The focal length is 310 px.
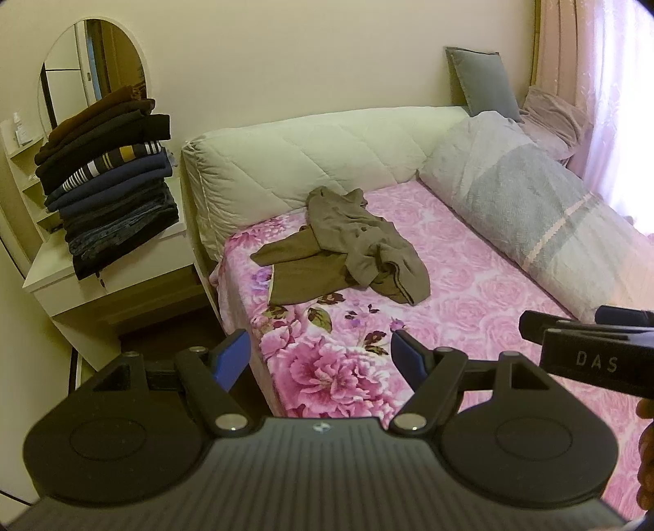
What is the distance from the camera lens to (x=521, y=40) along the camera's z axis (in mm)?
1087

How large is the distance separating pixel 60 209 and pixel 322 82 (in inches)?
35.08

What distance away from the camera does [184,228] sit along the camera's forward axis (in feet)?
2.476

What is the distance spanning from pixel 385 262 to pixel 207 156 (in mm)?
592

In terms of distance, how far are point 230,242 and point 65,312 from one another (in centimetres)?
76.8

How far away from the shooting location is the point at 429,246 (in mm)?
845

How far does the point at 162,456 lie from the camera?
4.8 centimetres

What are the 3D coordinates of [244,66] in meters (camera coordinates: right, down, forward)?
(-0.247, -0.636, 0.796)

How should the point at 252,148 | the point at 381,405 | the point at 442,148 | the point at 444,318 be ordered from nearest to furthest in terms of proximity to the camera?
the point at 381,405 → the point at 444,318 → the point at 252,148 → the point at 442,148

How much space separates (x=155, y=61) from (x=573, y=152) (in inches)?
77.93

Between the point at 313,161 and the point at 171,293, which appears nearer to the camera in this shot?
the point at 313,161

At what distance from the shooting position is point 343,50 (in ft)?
2.894

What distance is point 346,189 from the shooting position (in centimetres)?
102.2

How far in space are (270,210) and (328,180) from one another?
0.694 ft

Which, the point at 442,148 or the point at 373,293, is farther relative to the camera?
the point at 442,148

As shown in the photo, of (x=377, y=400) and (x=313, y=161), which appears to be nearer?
(x=377, y=400)

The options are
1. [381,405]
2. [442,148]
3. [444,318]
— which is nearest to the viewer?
[381,405]

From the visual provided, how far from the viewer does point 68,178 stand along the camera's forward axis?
1.612ft

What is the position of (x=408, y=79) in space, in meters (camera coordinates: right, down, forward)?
(0.339, -0.759, 1.038)

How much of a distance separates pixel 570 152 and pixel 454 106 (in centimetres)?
79.3

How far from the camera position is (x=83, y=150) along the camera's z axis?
0.489 meters

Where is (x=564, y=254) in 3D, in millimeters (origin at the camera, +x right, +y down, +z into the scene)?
(644, -40, 644)

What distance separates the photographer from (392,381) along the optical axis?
1.790 ft
